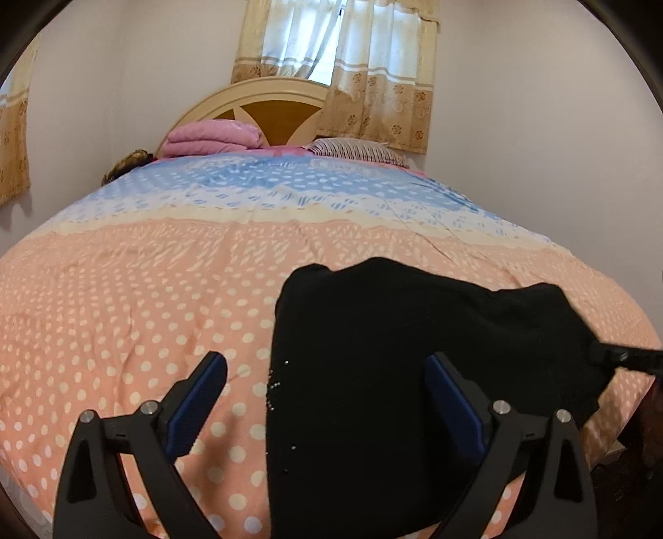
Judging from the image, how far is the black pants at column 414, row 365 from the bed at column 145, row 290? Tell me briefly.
approx 26.5 centimeters

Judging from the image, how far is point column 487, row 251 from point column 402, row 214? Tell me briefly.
approx 19.8 centimeters

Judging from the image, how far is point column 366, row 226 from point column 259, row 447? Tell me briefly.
approx 36.8 centimeters

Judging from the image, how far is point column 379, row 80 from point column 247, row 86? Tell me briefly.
approx 93.6 centimeters

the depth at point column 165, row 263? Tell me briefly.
Roughly 27.7 centimeters.

